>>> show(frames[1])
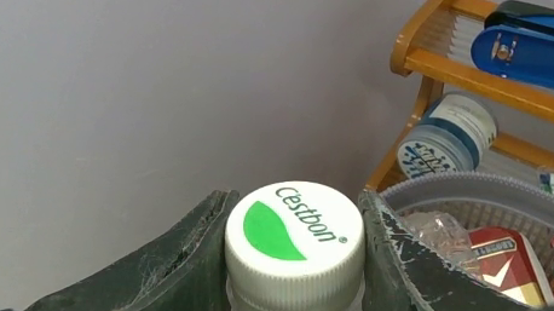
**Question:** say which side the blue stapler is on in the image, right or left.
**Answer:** right

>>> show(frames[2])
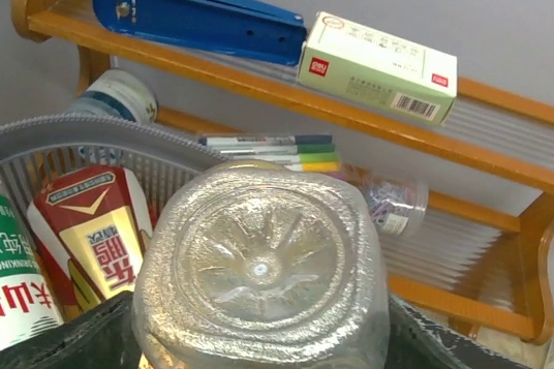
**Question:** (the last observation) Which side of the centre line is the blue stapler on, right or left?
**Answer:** left

